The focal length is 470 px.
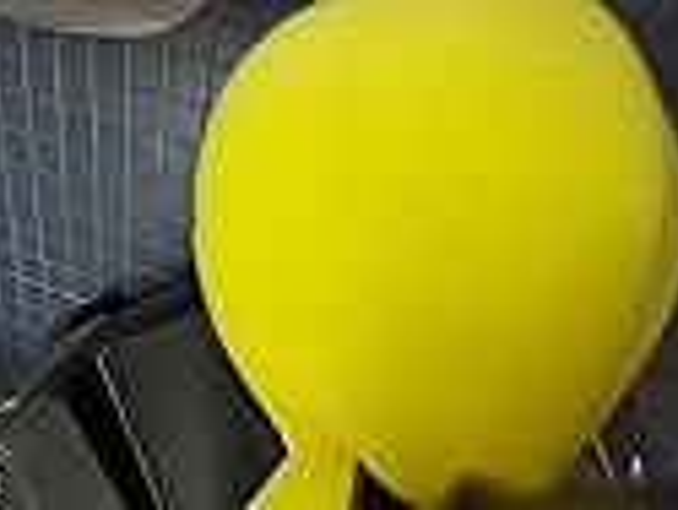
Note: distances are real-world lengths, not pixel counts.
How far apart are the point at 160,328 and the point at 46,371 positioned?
15.1 centimetres

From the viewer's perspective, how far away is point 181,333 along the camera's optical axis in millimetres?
425

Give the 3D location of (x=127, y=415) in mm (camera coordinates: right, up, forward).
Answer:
(-212, -161, 466)

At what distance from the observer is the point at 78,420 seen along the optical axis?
0.44 meters

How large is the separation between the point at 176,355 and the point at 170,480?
143 mm

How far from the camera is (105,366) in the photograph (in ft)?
1.52

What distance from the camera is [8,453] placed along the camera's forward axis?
486 millimetres

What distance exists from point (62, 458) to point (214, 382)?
0.633 ft

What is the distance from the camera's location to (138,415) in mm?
461

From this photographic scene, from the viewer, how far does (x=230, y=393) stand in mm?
410

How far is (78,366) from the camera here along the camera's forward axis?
1.520 ft

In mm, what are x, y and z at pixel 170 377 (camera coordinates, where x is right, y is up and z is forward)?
(-157, -114, 434)

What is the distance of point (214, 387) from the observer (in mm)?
415
